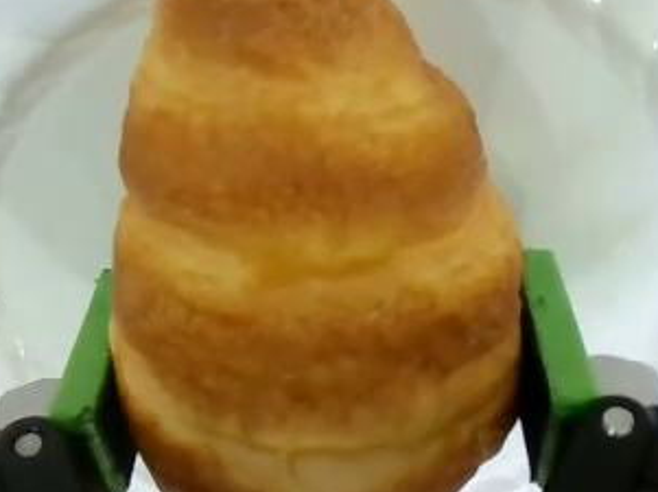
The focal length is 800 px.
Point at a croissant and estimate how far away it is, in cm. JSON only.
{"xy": [320, 248], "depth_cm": 9.8}
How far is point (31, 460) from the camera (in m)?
0.10
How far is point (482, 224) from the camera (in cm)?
10.6
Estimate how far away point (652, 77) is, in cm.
11.9
